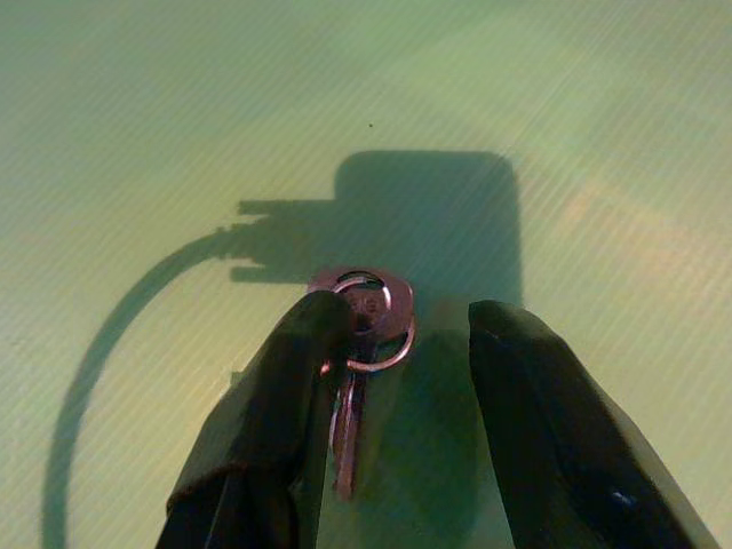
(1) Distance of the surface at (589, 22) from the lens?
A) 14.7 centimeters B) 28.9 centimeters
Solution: A
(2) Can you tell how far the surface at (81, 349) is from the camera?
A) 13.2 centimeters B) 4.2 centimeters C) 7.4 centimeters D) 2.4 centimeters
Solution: A
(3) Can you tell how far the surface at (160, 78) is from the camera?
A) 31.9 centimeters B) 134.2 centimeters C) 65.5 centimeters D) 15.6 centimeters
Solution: D
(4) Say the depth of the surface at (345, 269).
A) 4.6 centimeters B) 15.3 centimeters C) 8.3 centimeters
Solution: B
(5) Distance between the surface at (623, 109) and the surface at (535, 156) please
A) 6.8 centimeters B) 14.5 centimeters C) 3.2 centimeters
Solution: C
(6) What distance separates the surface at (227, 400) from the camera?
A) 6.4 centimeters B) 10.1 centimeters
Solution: B
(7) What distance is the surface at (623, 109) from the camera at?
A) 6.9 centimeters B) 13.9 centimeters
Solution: B
